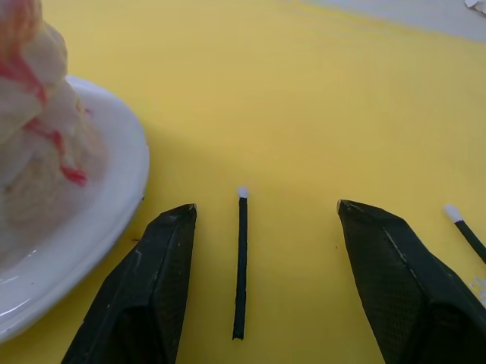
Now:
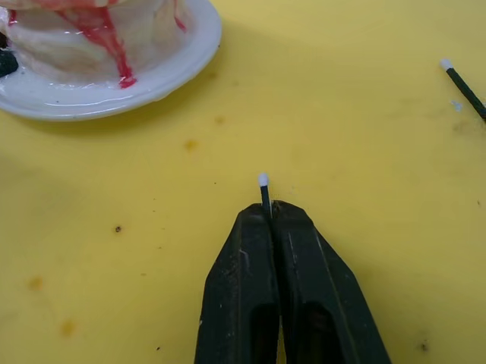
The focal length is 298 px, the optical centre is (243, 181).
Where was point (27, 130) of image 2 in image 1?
out of view
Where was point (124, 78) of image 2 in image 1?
out of view
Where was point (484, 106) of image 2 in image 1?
out of view
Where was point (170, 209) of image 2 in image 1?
out of view
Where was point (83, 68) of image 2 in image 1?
out of view
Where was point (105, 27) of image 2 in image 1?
out of view
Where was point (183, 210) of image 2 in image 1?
out of view
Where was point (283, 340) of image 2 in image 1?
on the gripper
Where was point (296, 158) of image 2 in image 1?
out of view
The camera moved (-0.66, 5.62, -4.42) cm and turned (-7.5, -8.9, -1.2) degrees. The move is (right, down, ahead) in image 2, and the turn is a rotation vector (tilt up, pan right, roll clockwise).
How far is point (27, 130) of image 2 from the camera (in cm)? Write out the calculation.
Match in image 1: out of view, so can't triangulate
Depth by eye ≈ 13.2 cm
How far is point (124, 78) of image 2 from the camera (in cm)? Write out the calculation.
Match in image 1: out of view, so can't triangulate
Depth by eye ≈ 12.6 cm
